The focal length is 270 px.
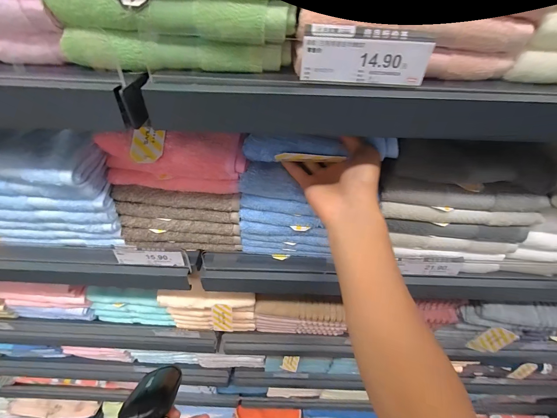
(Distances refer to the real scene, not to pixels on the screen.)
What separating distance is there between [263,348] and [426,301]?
372mm

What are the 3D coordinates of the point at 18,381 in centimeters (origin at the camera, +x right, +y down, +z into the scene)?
(-91.2, 60.6, 94.5)

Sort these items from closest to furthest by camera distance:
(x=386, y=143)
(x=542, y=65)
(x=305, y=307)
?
1. (x=542, y=65)
2. (x=386, y=143)
3. (x=305, y=307)

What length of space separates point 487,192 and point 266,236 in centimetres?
29.7

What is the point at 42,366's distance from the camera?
2.706 feet

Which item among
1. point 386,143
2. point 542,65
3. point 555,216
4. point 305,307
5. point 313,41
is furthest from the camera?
point 305,307

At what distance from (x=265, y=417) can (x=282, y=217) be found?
1.03 m

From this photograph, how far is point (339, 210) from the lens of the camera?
28.7cm

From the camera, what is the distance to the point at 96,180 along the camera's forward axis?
353 mm

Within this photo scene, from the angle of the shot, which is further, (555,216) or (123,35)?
(555,216)

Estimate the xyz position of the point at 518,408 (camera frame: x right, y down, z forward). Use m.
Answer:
(0.862, 0.717, 0.969)

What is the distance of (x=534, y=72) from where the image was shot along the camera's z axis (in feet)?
0.76

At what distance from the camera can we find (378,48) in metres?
0.21

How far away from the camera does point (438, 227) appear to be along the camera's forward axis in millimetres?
365

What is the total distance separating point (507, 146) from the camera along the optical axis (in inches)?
12.14

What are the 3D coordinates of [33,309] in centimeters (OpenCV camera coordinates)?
(-54.9, 22.5, 60.2)

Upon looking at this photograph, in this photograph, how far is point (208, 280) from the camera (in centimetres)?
41.8

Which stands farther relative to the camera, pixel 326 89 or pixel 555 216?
pixel 555 216

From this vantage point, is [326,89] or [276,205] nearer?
[326,89]

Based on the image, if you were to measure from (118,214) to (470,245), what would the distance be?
51.1 cm

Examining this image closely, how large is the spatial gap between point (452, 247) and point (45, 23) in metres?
0.51

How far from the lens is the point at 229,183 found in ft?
1.24

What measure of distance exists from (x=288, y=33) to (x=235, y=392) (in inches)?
42.47
